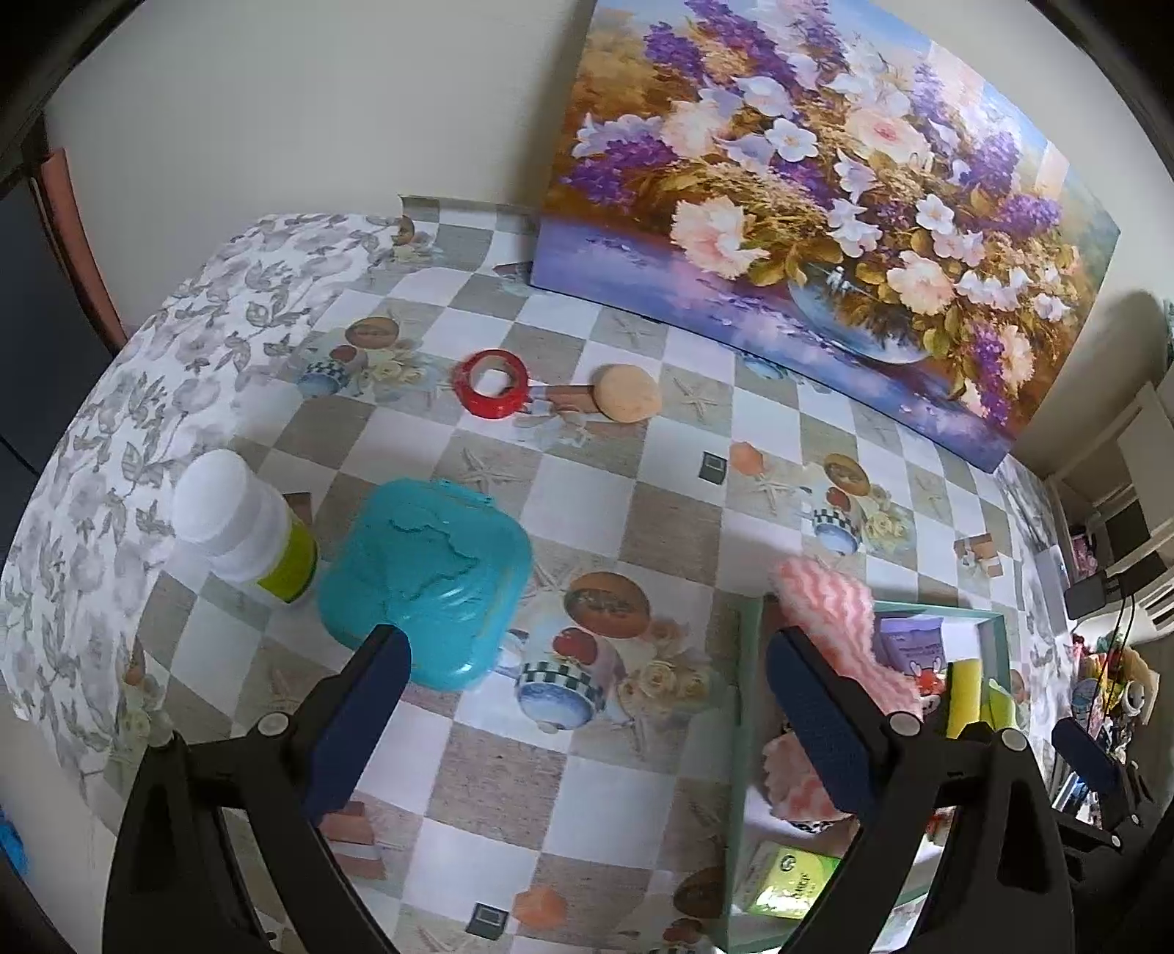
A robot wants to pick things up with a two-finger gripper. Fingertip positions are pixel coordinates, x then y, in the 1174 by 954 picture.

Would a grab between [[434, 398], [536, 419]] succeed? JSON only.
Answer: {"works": false, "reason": "slips"}

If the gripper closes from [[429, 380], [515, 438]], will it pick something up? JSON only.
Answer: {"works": false, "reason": "slips"}

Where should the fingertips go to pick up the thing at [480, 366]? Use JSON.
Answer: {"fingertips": [[442, 389], [542, 385]]}

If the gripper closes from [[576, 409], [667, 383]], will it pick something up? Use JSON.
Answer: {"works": true}

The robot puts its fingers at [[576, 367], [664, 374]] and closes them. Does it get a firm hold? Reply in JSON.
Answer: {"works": false, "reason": "slips"}

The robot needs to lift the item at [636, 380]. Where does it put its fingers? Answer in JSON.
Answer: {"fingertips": [[580, 406], [666, 388]]}

